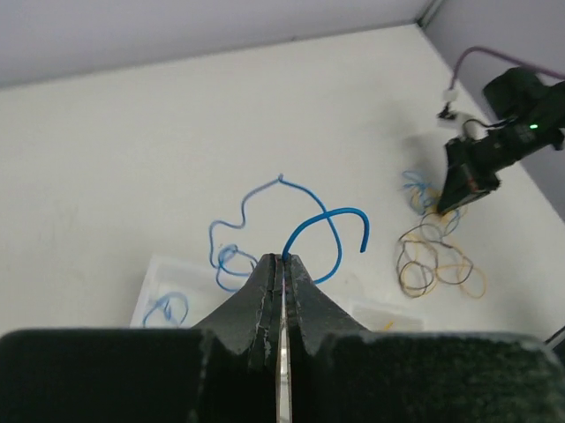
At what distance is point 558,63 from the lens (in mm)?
719

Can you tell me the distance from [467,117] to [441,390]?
689 millimetres

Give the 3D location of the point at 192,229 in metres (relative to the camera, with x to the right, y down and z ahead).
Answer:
(-0.130, 0.027, 0.555)

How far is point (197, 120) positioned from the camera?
24.79 inches

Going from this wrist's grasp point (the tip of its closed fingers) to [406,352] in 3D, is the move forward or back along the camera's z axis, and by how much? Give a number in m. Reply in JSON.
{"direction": "back", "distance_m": 0.119}

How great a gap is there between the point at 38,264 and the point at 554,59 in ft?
3.109

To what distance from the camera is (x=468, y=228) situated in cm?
68.4

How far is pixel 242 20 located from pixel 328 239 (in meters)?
0.427

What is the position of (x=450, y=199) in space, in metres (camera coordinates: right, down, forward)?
(0.283, -0.020, 0.633)

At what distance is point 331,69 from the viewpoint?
2.513 feet

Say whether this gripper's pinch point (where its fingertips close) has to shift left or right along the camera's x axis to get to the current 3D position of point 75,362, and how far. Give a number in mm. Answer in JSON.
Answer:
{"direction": "left", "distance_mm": 18}

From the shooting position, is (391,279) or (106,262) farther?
(391,279)

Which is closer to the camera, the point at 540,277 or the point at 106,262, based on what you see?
the point at 106,262

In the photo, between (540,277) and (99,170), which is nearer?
(99,170)

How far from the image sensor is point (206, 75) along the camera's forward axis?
2.212 feet

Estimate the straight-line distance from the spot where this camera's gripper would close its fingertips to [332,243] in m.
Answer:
0.461

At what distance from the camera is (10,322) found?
0.453 m

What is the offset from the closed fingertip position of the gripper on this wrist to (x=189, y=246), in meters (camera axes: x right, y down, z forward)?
(-0.134, 0.030, 0.395)

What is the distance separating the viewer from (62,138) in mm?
554

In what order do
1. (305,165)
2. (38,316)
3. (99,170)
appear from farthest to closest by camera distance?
(305,165) > (99,170) > (38,316)

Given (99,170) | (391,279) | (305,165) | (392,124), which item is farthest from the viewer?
(392,124)

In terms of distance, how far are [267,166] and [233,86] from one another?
0.169 metres

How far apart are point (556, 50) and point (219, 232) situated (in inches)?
28.47

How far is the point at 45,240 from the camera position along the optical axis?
1.641ft

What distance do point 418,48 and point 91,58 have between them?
0.689 m

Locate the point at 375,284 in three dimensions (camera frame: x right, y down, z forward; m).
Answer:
(0.146, 0.114, 0.591)

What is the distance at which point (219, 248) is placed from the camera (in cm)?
55.4
